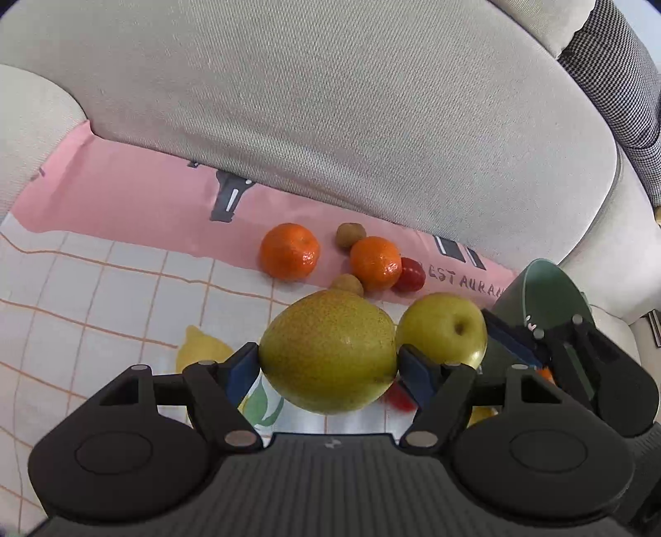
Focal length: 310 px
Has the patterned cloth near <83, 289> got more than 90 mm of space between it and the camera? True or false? True
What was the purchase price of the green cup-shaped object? The photo cannot show what price was paid for it.
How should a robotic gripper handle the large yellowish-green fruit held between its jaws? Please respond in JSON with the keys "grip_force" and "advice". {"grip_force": "gentle", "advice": "Hold the fruit around its middle with even pressure and set it down slowly to avoid bruising."}
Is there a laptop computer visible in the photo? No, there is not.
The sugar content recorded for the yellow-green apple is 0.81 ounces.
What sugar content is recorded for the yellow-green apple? The recorded sugar content of the yellow-green apple is 0.81 ounces.
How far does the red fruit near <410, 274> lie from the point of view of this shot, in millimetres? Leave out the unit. 264
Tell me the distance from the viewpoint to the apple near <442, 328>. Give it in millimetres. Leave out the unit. 163
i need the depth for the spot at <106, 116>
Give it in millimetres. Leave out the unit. 234
